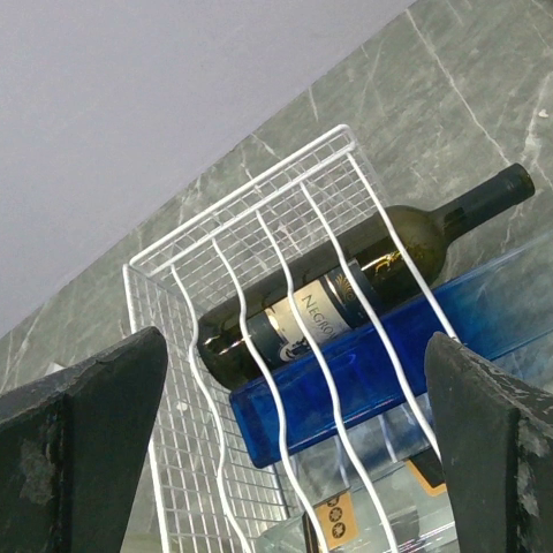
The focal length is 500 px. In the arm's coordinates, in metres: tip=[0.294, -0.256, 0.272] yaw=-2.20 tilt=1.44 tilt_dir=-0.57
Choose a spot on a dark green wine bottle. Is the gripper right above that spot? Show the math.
Dark green wine bottle: at (336, 300)
Spot straight below the gripper: (459, 475)
Gap right in the picture: about -0.063 m
Gap up in the picture: about 0.120 m
Picture right, in the arm's axes = (cos(yaw), sin(yaw)) = (cos(-2.20), sin(-2.20)) = (-0.589, -0.808)
Picture up, in the arm's axes = (-sin(yaw), cos(yaw)) = (0.808, -0.589)
Move = gap right * picture right + gap up * picture up = -0.063 * (-0.589, -0.808) + 0.120 * (0.808, -0.589) = (0.134, -0.020) m
New position = tip + move = (0.294, -0.256) + (0.134, -0.020) = (0.428, -0.276) m
Length of the move = sqrt(0.134^2 + (-0.020)^2) = 0.135 m
Lined up (within 0.02 m)? 0.135 >= 0.02, so no
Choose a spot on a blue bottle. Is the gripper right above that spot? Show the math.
Blue bottle: at (474, 324)
Spot straight below the gripper: (459, 475)
Gap right in the picture: about 0.035 m
Gap up in the picture: about 0.080 m
Picture right, in the arm's axes = (cos(yaw), sin(yaw)) = (cos(-2.20), sin(-2.20)) = (-0.589, -0.808)
Picture up, in the arm's axes = (-sin(yaw), cos(yaw)) = (0.808, -0.589)
Move = gap right * picture right + gap up * picture up = 0.035 * (-0.589, -0.808) + 0.080 * (0.808, -0.589) = (0.044, -0.075) m
New position = tip + move = (0.294, -0.256) + (0.044, -0.075) = (0.338, -0.331) m
Length of the move = sqrt(0.044^2 + (-0.075)^2) = 0.087 m
Lined up (within 0.02 m)? 0.087 >= 0.02, so no
